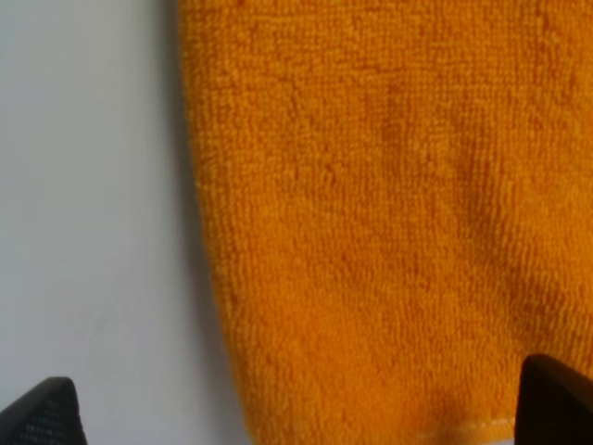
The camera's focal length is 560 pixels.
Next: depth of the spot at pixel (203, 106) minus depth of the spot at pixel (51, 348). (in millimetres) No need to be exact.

-23

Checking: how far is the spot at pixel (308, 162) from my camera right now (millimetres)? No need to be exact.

125

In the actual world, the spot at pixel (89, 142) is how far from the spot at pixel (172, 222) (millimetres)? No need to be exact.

25

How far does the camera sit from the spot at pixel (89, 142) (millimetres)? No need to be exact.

125

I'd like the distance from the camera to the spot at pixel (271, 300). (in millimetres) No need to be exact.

130

